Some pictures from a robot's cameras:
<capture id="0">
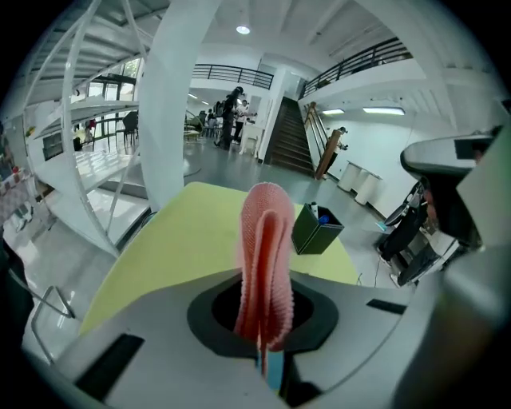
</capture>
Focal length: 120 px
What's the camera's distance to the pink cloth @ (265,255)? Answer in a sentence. Measured from the camera, the pink cloth @ (265,255) is 0.08 metres away.
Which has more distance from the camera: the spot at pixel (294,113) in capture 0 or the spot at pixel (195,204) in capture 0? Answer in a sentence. Of the pair the spot at pixel (195,204) in capture 0 and the spot at pixel (294,113) in capture 0, the one farther out is the spot at pixel (294,113) in capture 0.
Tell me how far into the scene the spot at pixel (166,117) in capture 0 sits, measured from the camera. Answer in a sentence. The spot at pixel (166,117) in capture 0 appears at a camera distance of 0.52 metres.
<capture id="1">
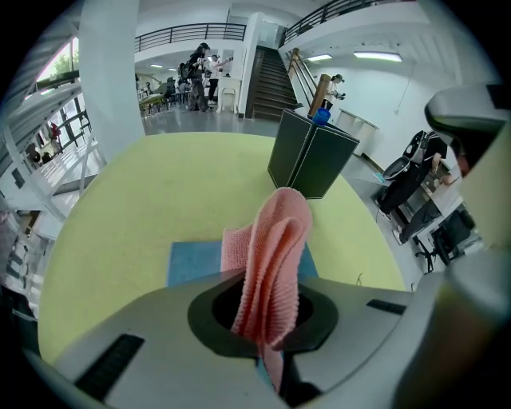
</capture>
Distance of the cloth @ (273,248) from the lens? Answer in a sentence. The depth of the cloth @ (273,248) is 0.09 metres.
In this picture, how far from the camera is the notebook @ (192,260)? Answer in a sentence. The range from the camera to the notebook @ (192,260) is 0.10 metres.
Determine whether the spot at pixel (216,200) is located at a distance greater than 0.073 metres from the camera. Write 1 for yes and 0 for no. 1
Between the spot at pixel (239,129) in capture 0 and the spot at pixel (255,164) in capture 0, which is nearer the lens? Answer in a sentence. Comparing the spot at pixel (255,164) in capture 0 with the spot at pixel (239,129) in capture 0, the nearer to the camera is the spot at pixel (255,164) in capture 0.
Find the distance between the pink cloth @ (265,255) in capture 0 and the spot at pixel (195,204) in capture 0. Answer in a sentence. A string stretched from the pink cloth @ (265,255) in capture 0 to the spot at pixel (195,204) in capture 0 would measure 0.35 metres.
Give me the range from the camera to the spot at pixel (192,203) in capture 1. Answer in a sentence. The range from the camera to the spot at pixel (192,203) in capture 1 is 0.15 metres.
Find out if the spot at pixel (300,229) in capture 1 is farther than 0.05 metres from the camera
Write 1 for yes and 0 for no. 1
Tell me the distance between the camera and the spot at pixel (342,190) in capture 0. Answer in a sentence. The camera sees the spot at pixel (342,190) in capture 0 at a depth of 2.76 metres.
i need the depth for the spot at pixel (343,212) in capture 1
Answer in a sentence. The picture puts the spot at pixel (343,212) in capture 1 at a depth of 0.19 metres.
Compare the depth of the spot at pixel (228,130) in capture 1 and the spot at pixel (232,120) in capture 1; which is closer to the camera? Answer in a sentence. The spot at pixel (228,130) in capture 1 and the spot at pixel (232,120) in capture 1 differ in depth, and the closer of them is the spot at pixel (228,130) in capture 1.
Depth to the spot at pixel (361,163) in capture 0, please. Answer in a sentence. Along the camera's viewing axis, the spot at pixel (361,163) in capture 0 is 2.49 metres out.
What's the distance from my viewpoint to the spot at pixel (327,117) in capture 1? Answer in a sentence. In camera coordinates, the spot at pixel (327,117) in capture 1 has a depth of 0.10 metres.
